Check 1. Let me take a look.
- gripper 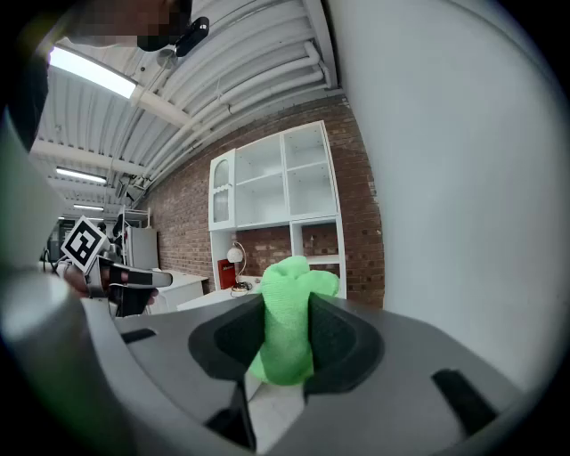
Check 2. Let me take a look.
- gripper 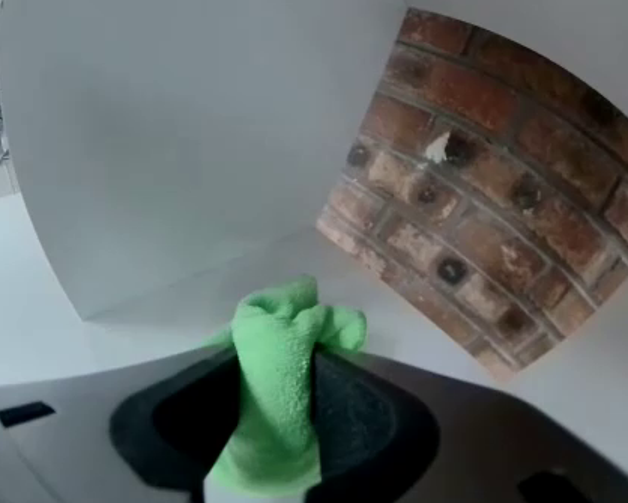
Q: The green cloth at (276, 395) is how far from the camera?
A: 0.096 meters
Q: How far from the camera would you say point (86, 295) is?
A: 0.083 meters
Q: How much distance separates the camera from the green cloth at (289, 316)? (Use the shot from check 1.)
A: 0.094 meters
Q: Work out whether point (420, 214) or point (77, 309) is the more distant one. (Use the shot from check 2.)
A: Point (420, 214)
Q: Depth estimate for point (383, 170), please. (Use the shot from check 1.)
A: 0.714 meters
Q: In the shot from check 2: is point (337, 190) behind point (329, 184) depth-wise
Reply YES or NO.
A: YES
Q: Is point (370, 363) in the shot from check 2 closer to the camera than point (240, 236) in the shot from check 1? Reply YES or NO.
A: YES
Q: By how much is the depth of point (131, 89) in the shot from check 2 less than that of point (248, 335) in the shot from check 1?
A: 0.026 meters
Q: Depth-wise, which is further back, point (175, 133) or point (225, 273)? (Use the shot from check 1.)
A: Point (175, 133)
